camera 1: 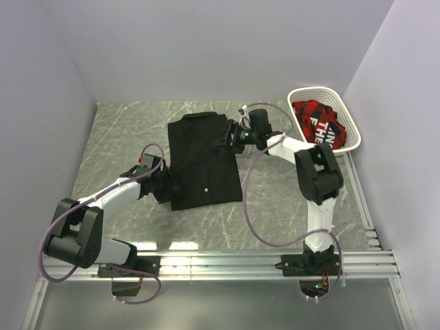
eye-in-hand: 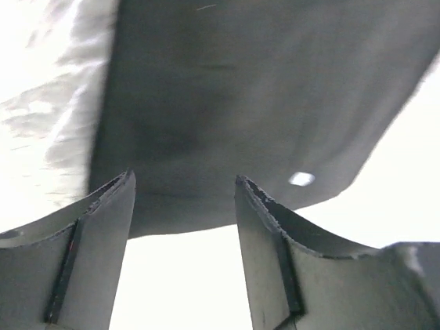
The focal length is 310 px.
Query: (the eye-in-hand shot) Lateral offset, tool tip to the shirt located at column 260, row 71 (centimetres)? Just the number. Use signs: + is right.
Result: 4.4
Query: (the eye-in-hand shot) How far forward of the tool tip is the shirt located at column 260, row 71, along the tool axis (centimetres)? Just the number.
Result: 7.4
